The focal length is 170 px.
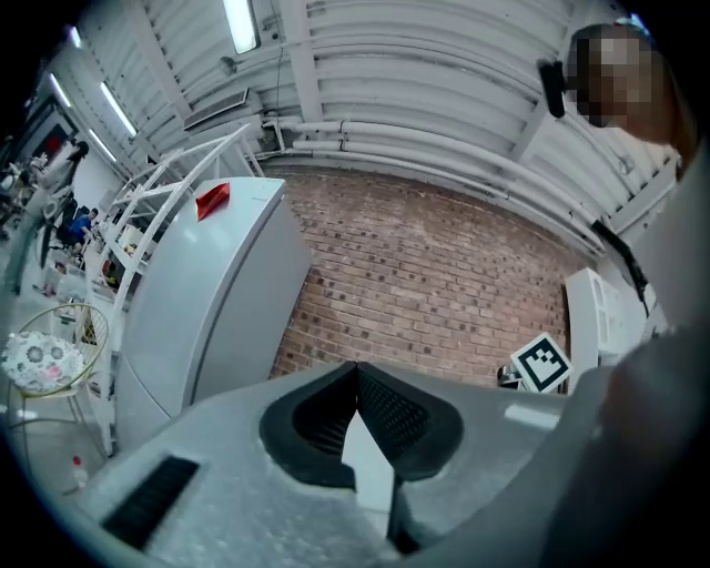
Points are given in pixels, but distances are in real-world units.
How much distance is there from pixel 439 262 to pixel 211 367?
127.6cm

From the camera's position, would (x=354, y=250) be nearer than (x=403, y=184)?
Yes

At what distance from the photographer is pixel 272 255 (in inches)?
23.75

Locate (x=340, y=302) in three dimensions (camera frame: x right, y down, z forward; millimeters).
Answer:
(-88, 135, 985)

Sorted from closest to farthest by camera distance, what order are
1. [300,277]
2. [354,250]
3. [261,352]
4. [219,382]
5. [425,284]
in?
[219,382] < [261,352] < [300,277] < [425,284] < [354,250]

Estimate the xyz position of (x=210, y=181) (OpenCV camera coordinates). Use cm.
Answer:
(-66.0, -44.9, 55.6)

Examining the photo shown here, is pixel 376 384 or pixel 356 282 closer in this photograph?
pixel 376 384

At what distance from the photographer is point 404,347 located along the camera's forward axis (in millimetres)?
875

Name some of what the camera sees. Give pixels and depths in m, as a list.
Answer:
- brick wall (444,276): 1.021 m

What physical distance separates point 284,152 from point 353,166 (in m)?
0.709

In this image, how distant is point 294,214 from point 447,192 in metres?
1.368

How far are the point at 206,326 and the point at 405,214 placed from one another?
1.328 metres

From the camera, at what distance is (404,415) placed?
63 millimetres

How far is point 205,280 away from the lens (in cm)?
38.5

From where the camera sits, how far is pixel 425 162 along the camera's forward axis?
1149mm

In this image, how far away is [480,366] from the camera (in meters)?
0.799

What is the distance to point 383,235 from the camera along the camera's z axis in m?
1.151

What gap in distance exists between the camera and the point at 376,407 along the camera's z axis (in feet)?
0.273
